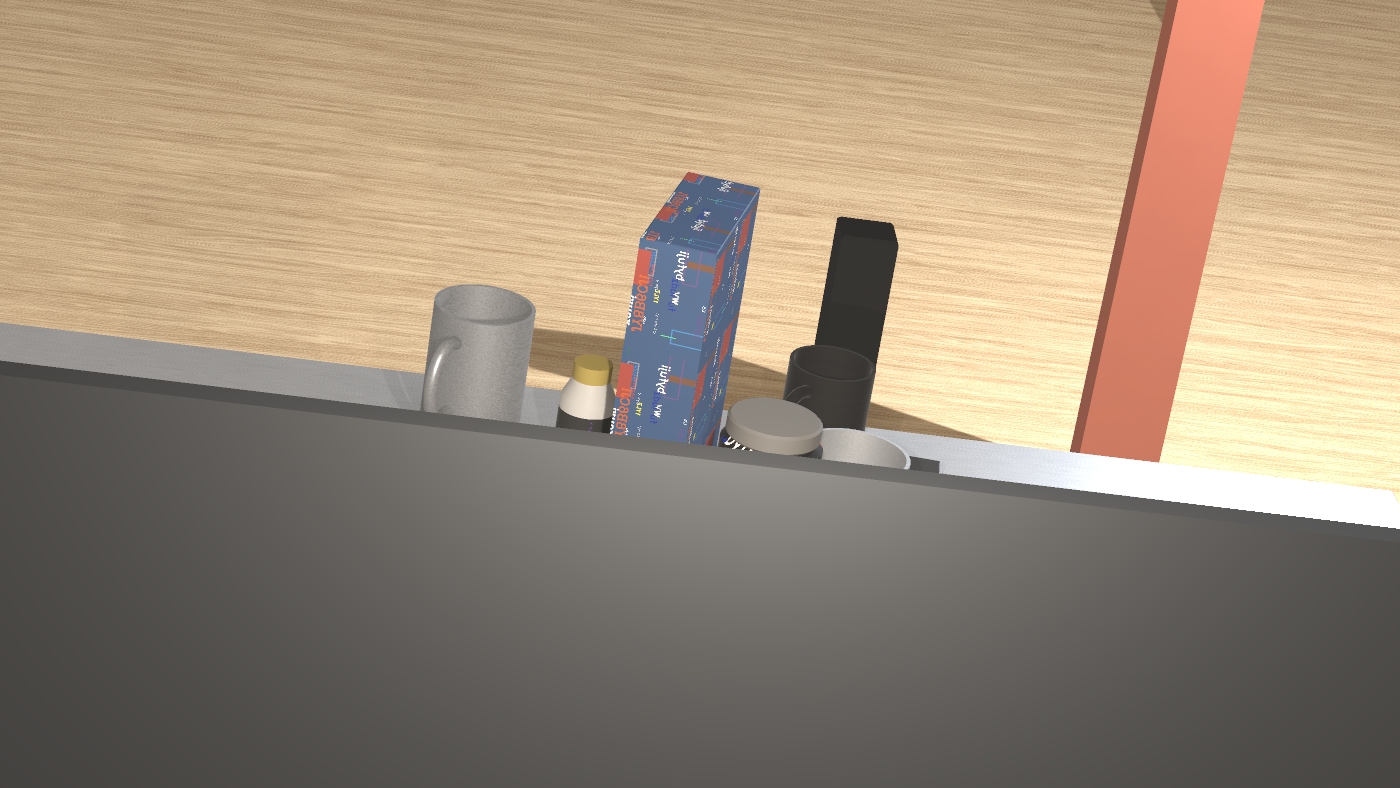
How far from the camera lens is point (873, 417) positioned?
14.684 ft

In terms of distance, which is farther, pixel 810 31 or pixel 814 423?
pixel 810 31

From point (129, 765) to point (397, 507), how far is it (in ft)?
0.793

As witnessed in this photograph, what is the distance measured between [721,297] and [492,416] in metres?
0.220

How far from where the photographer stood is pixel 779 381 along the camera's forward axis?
4.536 metres

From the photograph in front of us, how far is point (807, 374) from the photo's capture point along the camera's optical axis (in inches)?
106.90

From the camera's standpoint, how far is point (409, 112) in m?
5.261

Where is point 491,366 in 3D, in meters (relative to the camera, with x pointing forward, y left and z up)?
(2.650, 0.161, 0.021)

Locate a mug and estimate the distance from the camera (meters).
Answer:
[478, 353], 2.643 meters

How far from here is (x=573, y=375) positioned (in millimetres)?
2626

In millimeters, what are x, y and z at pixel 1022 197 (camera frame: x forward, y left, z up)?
(5331, -501, 305)

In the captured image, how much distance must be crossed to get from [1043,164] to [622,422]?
3.004 m

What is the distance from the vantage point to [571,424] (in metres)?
2.627

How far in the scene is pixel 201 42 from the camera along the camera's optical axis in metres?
5.409

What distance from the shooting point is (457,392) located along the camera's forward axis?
2.659m

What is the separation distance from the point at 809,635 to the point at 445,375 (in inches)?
25.94

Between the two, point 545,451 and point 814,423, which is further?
point 814,423

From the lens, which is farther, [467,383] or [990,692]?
[467,383]
